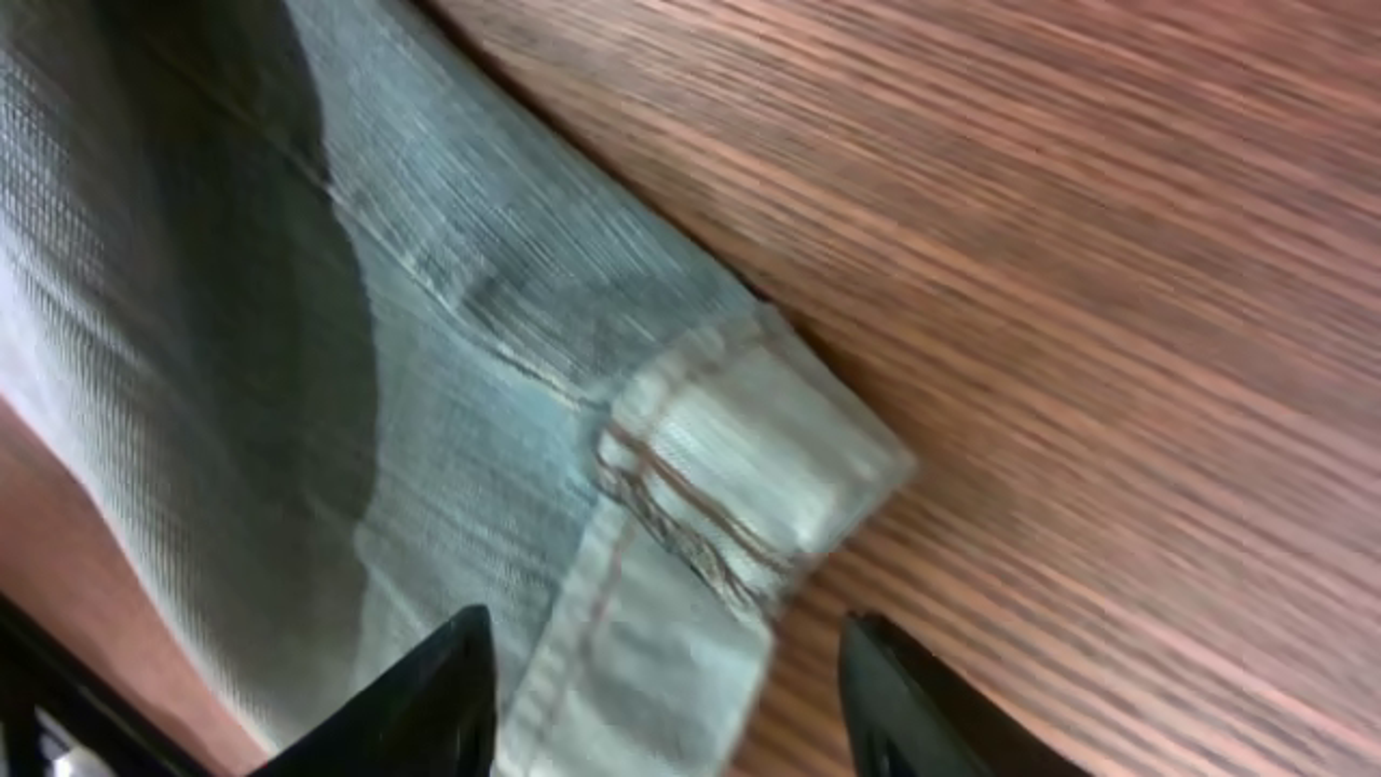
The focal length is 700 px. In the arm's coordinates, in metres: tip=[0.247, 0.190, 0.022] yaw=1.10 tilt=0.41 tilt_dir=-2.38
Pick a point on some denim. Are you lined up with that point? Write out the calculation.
Denim: at (357, 314)
Going straight down, the gripper lands at: (723, 580)
Offset right in the picture ≈ -0.083 m
Offset up in the picture ≈ 0.034 m
Picture right, in the arm's axes = (cos(yaw), sin(yaw)) = (cos(1.10), sin(1.10)) = (0.454, 0.891)
Picture up, in the arm's axes = (-sin(yaw), cos(yaw)) = (-0.891, 0.454)
Move = offset right × picture right + offset up × picture up = -0.083 × (0.454, 0.891) + 0.034 × (-0.891, 0.454) = (-0.068, -0.059) m
New position = tip + move = (0.247, 0.190) + (-0.068, -0.059) = (0.179, 0.131) m
Distance to move = √((-0.068)² + (-0.059)²) = 0.090 m
Lined up (within 0.02 m)? 0.090 ≥ 0.02, so no
